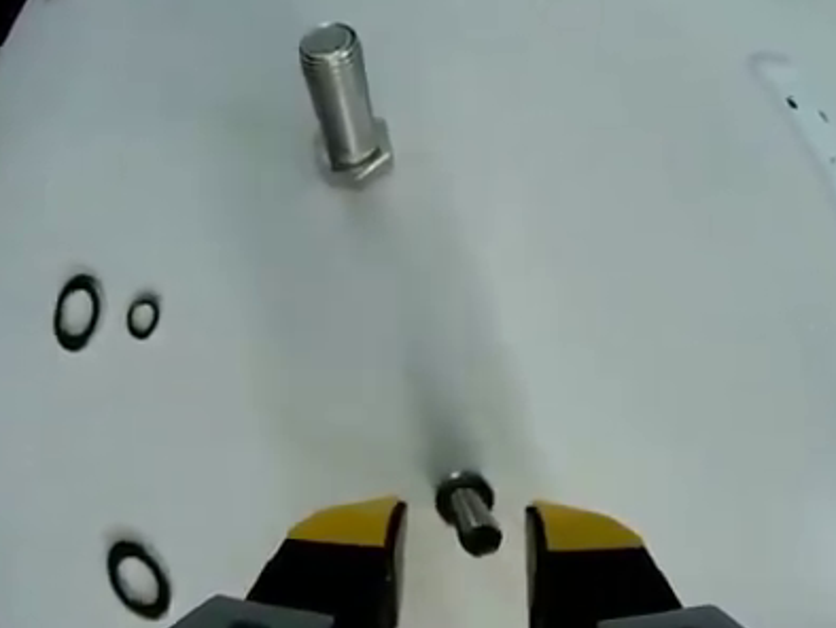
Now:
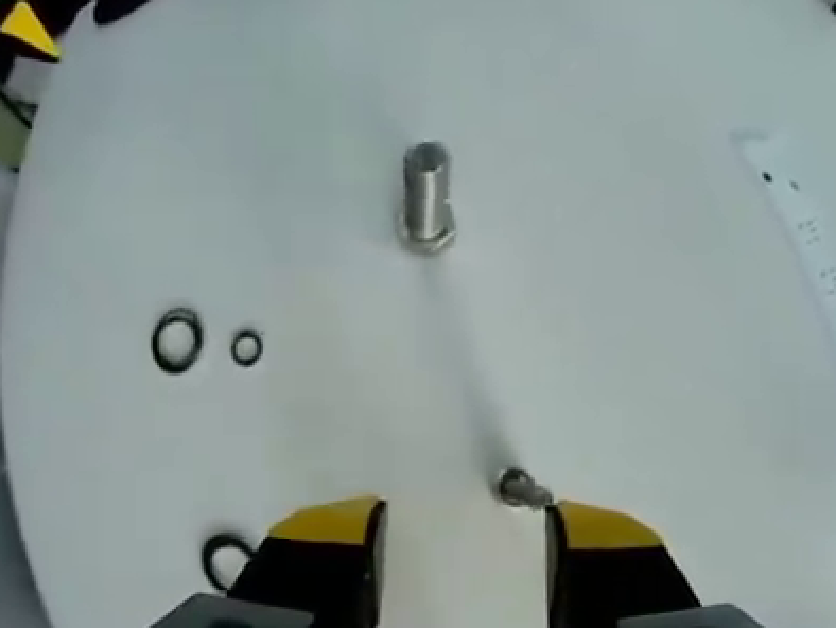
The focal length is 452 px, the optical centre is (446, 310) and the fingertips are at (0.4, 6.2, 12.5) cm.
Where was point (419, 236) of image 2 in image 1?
[343, 161]
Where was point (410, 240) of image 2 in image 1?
[333, 168]
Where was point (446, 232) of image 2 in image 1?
[379, 154]
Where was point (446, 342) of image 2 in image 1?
[380, 295]
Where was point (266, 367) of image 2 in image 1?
[164, 335]
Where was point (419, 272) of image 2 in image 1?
[346, 207]
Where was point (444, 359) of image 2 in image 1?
[376, 317]
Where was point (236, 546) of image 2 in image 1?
[138, 554]
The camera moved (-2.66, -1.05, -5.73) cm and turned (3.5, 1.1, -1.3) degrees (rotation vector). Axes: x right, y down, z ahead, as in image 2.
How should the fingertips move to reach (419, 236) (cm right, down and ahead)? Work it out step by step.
Match in image 1: (343, 161)
Lens distortion: small
With the camera's turn undone = (343, 161) rotated by (-3.5, -1.1, 1.3) degrees = (339, 188)
Parallax in x = 339 - 419 = -80 px
Pixels from centre = 339 - 446 = -107 px
Depth = (focal length × move right - pixels from centre × move ahead) / parallax = (452 × (-2.66) - (-107) × (-5.73)) / (-80) = (-1202.32 - 613.11) / (-80) = -1815.43 / (-80) = 22.7 cm
Right of the camera = (x - centre x) × depth / focal length = (419 - 446) × 22.7 / 452 = -1.4 cm
Down from the camera = (y - centre y) × depth / focal length = (236 - 310) × 22.7 / 452 = -3.7 cm
Offset = (right, down, depth) - fingertips = (-1.4, -3.7, 22.7) - (0.4, 6.2, 12.5) = (-1.8, -9.9, 10.2) cm
Between the fingers? no
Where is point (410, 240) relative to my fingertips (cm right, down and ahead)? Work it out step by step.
Match in image 1: (333, 168)
Lens distortion: small
With the camera's turn undone = (333, 168) rotated by (-3.5, -1.1, 1.3) degrees = (329, 195)
Parallax in x = 329 - 410 = -81 px
Pixels from centre = 329 - 446 = -117 px
Depth = (focal length × move right - pixels from centre × move ahead) / parallax = (452 × (-2.66) - (-117) × (-5.73)) / (-81) = (-1202.32 - 670.41) / (-81) = -1872.73 / (-81) = 23.1 cm
Right of the camera = (x - centre x) × depth / focal length = (410 - 446) × 23.1 / 452 = -1.8 cm
Down from the camera = (y - centre y) × depth / focal length = (240 - 310) × 23.1 / 452 = -3.6 cm
Offset = (right, down, depth) - fingertips = (-1.8, -3.6, 23.1) - (0.4, 6.2, 12.5) = (-2.2, -9.8, 10.6) cm
Between the fingers? no
